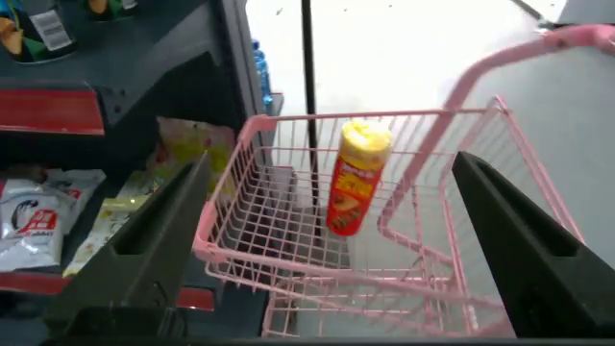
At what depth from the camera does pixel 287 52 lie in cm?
242.4

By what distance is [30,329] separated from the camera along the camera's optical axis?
876 mm

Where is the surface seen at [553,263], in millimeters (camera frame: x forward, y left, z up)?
(71, -57, -21)

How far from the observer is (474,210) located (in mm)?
106

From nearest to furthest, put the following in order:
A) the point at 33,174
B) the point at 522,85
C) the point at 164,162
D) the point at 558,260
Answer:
1. the point at 558,260
2. the point at 164,162
3. the point at 33,174
4. the point at 522,85

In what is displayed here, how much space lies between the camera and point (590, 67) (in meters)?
2.023

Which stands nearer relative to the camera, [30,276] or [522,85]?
[30,276]

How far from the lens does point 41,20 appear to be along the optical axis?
0.296 m

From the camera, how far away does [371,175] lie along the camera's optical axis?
43.7 centimetres

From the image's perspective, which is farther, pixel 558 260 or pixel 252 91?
pixel 252 91

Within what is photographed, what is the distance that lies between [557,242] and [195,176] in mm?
106

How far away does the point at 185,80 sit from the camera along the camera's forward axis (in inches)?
22.32

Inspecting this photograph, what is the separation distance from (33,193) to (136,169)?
19.7cm

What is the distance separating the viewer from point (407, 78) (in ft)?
6.940

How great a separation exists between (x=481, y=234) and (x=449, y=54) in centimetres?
257.2

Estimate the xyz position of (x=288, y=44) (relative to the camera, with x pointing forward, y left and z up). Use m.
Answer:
(2.486, 0.128, 1.013)

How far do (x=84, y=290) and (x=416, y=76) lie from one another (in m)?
2.314

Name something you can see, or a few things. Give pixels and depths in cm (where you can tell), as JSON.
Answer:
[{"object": "cart", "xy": [288, 119]}, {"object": "leaning chips can", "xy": [351, 188], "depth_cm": 46.7}]
